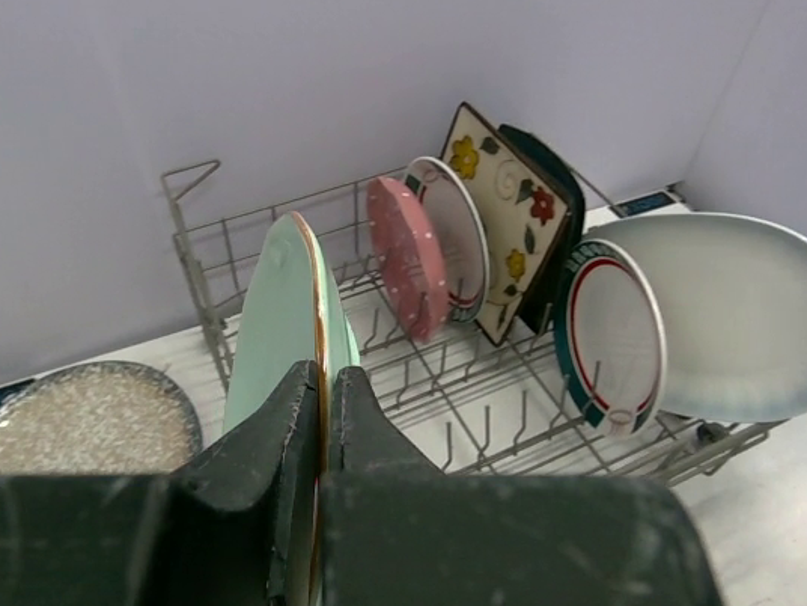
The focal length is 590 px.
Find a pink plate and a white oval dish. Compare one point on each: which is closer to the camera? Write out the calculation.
Pink plate: at (408, 252), depth ≈ 62.2 cm
White oval dish: at (749, 294), depth ≈ 51.3 cm
Compare the depths: 51.3 < 62.2
Closer: white oval dish
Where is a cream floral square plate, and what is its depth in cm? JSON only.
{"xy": [518, 201], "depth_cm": 62.9}
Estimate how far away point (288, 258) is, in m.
0.196
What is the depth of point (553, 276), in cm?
63.6
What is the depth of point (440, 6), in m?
0.610
